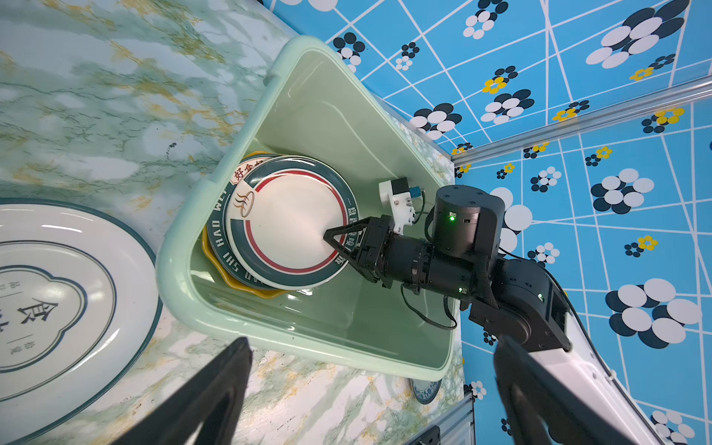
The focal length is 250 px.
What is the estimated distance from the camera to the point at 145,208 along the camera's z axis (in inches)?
11.03

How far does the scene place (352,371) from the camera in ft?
1.517

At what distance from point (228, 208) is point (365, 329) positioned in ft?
0.986

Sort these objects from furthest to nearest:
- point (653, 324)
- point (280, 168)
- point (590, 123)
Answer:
point (590, 123), point (653, 324), point (280, 168)

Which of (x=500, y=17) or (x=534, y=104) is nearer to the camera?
(x=500, y=17)

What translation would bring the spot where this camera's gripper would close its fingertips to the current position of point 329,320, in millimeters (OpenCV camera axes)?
(-69, 134, 346)

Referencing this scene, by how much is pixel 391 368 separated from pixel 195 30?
47.3 cm

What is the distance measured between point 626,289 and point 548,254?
6.64 inches

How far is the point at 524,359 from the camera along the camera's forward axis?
8.0cm

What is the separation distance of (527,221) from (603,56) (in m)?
0.418

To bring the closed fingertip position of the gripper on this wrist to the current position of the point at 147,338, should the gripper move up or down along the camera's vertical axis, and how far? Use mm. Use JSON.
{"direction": "down", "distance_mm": 75}

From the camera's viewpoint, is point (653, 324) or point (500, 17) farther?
point (653, 324)

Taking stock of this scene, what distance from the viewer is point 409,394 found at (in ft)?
1.874

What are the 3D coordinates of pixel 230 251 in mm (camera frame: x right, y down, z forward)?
(-171, 49, 308)

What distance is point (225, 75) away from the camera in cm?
36.5

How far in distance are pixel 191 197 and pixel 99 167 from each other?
7.85 inches

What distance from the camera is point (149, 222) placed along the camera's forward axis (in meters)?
0.281

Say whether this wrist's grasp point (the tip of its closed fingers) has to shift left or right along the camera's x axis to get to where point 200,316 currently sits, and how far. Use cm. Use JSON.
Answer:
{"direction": "left", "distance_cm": 9.9}

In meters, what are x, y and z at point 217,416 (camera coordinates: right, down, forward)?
(-0.049, 0.062, 0.080)

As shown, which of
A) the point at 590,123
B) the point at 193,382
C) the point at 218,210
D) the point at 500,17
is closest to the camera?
the point at 193,382

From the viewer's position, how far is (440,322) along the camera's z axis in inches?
14.93

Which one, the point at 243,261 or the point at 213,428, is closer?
the point at 213,428

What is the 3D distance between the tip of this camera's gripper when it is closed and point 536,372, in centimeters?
5.4

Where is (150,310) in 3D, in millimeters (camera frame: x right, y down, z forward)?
(-235, 103, 269)

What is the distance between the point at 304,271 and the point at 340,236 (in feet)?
0.223

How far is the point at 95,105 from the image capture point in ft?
0.859

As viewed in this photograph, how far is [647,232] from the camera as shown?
596mm
